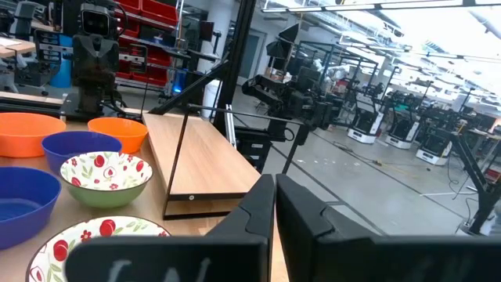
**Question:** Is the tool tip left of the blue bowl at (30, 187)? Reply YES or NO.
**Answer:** NO

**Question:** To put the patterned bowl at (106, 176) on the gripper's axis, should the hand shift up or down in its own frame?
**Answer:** down

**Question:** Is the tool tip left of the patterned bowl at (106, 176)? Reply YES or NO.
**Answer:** NO

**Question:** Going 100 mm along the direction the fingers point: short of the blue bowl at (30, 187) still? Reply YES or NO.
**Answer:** YES

